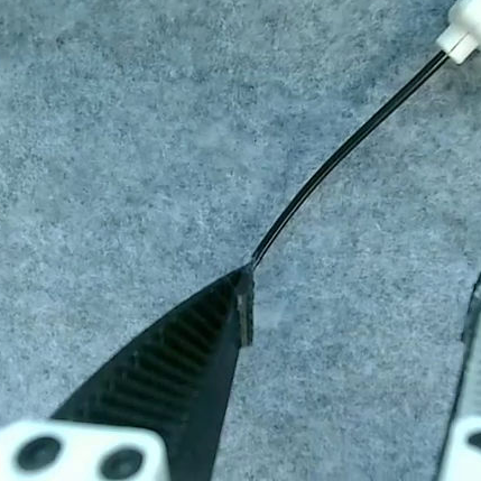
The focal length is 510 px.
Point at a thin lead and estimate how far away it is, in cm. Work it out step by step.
Pixel: (347, 150)
Opposite edges: (251, 257), (440, 51)
Apparent span = √((440 − 251)² + (257 − 51)²) = 280 px
Real span ≈ 9.4 cm
Distance = focal length × real span / apparent span = 510 × 9.4 / 280 = 17.1 cm
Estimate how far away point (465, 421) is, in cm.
7.7
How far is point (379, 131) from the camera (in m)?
0.173
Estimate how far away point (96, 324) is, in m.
0.222
